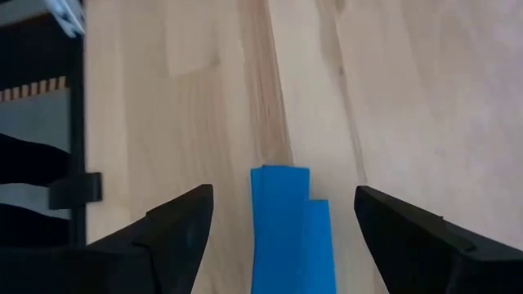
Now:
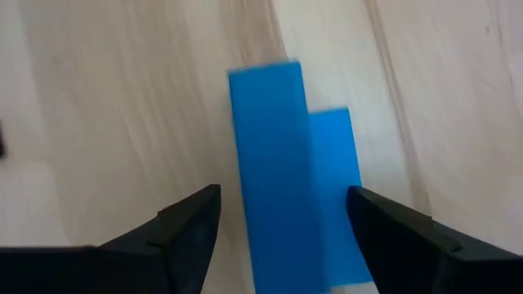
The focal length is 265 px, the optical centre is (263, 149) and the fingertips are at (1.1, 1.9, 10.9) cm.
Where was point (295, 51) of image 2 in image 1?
[299, 157]
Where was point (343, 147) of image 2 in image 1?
[326, 228]
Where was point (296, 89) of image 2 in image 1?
[303, 186]
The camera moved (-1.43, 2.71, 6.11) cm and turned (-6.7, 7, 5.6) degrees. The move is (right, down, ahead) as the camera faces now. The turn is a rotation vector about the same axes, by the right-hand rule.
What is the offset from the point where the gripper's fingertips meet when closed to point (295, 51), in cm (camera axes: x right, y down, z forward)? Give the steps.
Same point in image 1: (299, 157)
Lens distortion: small
With the camera's turn undone = (299, 157) rotated by (6.7, -7, -5.6) degrees = (266, 124)
Disparity in y = 124 - 51 = 73 px
Pixels from centre = 124 - 149 = -25 px
Depth = (focal length * move down - pixels from centre * move ahead) / disparity = (265 * 2.71 - (-25) * 6.11) / 73 = (718.15 - (-152.75)) / 73 = 870.9 / 73 = 11.9 cm
Right of the camera = (x - centre x) * depth / focal length = (295 - 263) * 11.9 / 265 = 1.4 cm
Down from the camera = (y - centre y) * depth / focal length = (51 - 149) * 11.9 / 265 = -4.4 cm
Offset = (right, down, depth) - fingertips = (1.4, -4.4, 11.9) - (1.1, 1.9, 10.9) = (0.3, -6.3, 1.0) cm
Between the fingers? no
